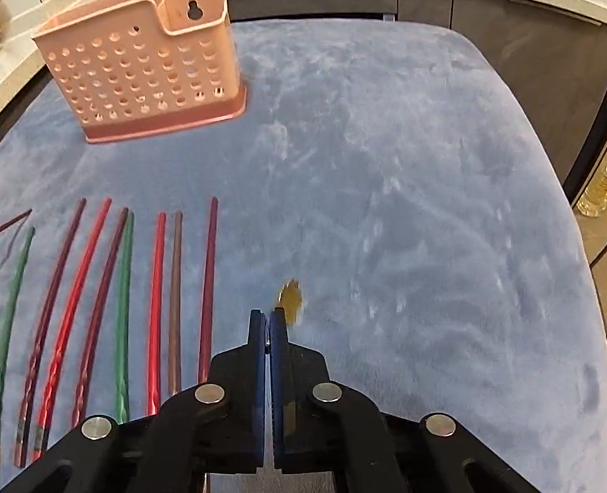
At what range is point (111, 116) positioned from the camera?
1.039ft

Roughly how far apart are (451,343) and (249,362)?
0.515ft

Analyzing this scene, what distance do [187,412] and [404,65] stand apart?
1.394 feet

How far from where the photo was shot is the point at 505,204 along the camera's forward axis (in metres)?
0.260

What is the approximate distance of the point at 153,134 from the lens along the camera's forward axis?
334 millimetres

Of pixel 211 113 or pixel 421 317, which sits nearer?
pixel 421 317

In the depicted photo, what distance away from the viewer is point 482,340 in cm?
20.4

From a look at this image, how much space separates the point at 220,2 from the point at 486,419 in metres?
0.386

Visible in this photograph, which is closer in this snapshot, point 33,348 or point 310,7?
point 33,348

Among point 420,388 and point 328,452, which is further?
point 420,388

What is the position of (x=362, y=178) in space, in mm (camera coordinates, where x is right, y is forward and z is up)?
(47, 283, 54)

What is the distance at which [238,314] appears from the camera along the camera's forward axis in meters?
0.226

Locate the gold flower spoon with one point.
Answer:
(291, 302)

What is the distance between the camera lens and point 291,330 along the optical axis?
8.59 inches

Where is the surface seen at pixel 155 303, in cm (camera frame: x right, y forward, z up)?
(-9.9, 22.8, -3.9)

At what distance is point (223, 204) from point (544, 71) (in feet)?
2.814

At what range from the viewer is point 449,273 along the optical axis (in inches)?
9.12

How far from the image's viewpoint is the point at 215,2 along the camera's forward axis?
0.899ft
